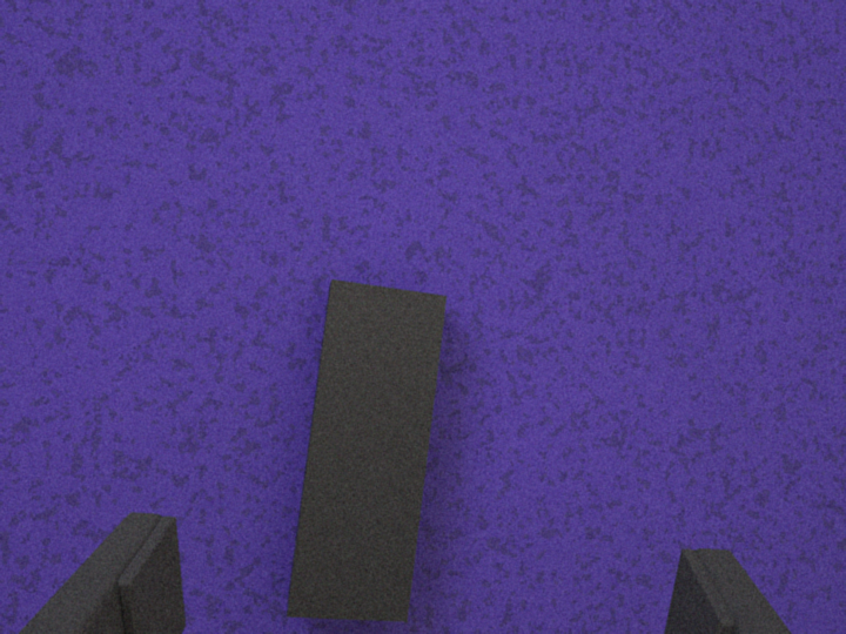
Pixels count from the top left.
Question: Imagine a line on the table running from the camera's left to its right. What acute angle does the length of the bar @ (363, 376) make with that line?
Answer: 83°

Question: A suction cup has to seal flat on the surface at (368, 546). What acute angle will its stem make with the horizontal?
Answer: 90°

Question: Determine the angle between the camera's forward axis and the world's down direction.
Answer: 11°

